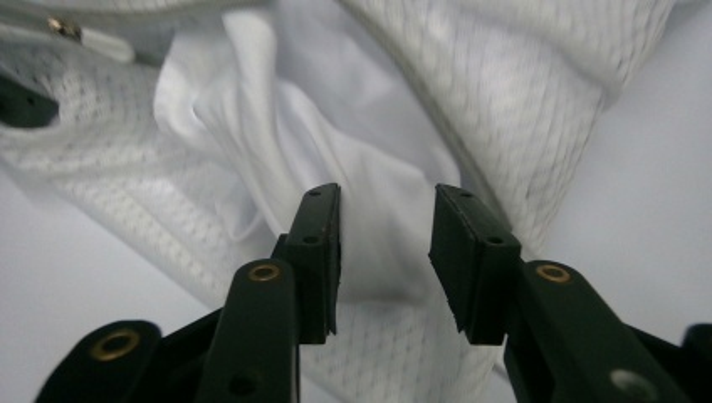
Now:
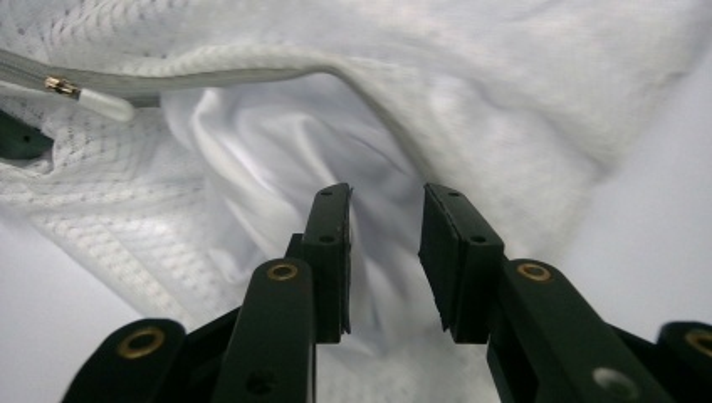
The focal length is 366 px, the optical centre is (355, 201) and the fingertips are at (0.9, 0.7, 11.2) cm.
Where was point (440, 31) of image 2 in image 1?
out of view
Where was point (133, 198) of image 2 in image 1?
[144, 160]
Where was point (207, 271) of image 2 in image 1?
[215, 225]
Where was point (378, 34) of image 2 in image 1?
out of view
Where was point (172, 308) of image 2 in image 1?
[182, 257]
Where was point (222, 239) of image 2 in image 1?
[229, 195]
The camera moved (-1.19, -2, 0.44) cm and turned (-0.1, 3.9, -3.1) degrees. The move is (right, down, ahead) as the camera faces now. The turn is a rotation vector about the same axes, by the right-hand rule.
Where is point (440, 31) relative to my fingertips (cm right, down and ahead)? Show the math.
Same point in image 1: out of view, so can't triangulate
Estimated depth ≈ 17.4 cm
Right of the camera = (x − centre x) × depth ÷ focal length = (440 − 355) × 17.4 ÷ 366 = 4.0 cm
Down from the camera = (y − centre y) × depth ÷ focal length = (31 − 201) × 17.4 ÷ 366 = -8.1 cm
Offset = (right, down, depth) − fingertips = (4.0, -8.1, 17.4) − (0.9, 0.7, 11.2) = (3.1, -8.8, 6.2) cm
Between the fingers? no
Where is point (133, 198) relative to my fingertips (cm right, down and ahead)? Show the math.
Same point in image 1: (144, 160)
Lens distortion: small
With the camera's turn undone = (144, 160) rotated by (0.1, -3.9, 3.1) degrees = (112, 145)
Shift in y = 145 − 198 = -53 px
Pixels from centre = 145 − 201 = -56 px
Depth = (focal length × move down − pixels from centre × move ahead) ÷ shift = (366 × (-2) − (-56) × 0.44) ÷ (-53) = (-732 − (-24.64)) ÷ (-53) = -707.36 ÷ (-53) = 13.3 cm
Right of the camera = (x − centre x) × depth ÷ focal length = (133 − 355) × 13.3 ÷ 366 = -8.1 cm
Down from the camera = (y − centre y) × depth ÷ focal length = (198 − 201) × 13.3 ÷ 366 = -0.1 cm
Offset = (right, down, depth) − fingertips = (-8.1, -0.1, 13.3) − (0.9, 0.7, 11.2) = (-9.0, -0.8, 2.1) cm
Between the fingers? no
